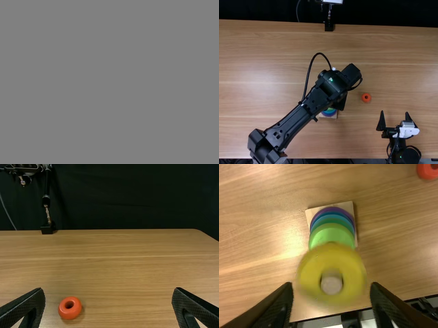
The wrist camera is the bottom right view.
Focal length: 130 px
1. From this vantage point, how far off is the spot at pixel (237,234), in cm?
The camera is 27.0 cm from the spot at pixel (237,234).
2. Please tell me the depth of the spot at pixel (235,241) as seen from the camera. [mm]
275 mm, roughly.
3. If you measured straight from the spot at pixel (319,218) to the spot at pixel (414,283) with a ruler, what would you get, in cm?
About 26.4 cm.
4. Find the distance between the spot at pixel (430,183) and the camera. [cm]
Depth: 23.1 cm.
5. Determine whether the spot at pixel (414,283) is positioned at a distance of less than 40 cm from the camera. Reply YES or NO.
YES.
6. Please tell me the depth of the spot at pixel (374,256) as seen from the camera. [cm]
The depth is 27.9 cm.
